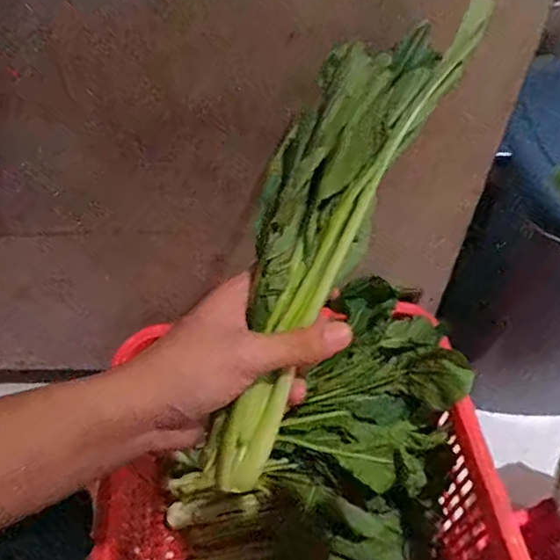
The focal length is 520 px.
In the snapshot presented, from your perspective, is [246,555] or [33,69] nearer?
[33,69]

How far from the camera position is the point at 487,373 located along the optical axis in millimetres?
809

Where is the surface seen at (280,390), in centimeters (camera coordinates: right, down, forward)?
(0.1, 6.6, 30.9)

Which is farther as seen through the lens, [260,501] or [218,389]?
[260,501]

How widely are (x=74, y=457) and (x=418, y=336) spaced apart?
466 mm

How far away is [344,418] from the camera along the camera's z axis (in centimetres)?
68.0

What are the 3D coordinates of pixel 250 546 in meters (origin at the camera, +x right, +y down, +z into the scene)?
(-0.040, 0.370, 0.721)

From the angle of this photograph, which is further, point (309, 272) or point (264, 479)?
point (264, 479)

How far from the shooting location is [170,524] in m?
0.73

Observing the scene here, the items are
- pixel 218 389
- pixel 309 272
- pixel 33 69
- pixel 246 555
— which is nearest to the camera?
pixel 33 69

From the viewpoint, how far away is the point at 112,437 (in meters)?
0.28

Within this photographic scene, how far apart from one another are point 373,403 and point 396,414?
0.106 feet

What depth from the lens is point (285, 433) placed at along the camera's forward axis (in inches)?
27.15

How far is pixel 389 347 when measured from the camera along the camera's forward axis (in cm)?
65.0

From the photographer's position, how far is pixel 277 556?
2.342 feet

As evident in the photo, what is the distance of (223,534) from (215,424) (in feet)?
1.61

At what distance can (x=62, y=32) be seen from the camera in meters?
0.21

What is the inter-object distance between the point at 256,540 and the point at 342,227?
1.853 feet

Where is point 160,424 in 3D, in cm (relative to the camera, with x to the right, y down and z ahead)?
(-6.7, 8.1, 29.0)

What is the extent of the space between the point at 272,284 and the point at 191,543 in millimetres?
570

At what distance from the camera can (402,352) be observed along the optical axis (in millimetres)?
650

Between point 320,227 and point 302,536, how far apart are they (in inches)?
21.51

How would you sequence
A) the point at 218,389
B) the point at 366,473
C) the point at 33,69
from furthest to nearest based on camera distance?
the point at 366,473
the point at 218,389
the point at 33,69
